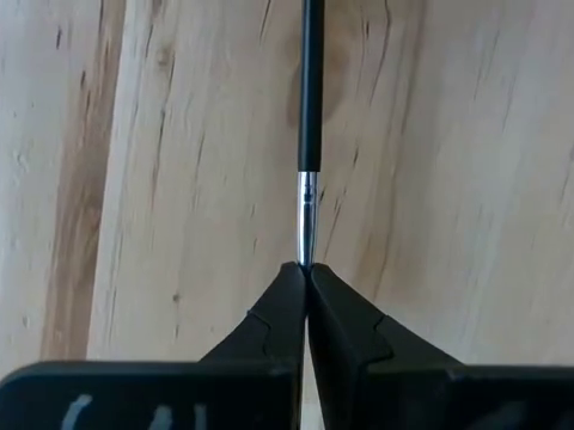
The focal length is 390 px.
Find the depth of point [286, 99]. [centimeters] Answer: Approx. 12.4 centimeters.
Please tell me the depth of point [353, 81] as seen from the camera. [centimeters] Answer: Approx. 12.3 centimeters.
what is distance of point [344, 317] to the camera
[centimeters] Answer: Approx. 7.5 centimeters.
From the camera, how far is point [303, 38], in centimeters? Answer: Approx. 11.7 centimeters.
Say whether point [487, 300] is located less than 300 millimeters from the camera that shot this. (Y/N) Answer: Y.
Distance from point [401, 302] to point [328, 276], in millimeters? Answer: Approx. 45 millimeters.
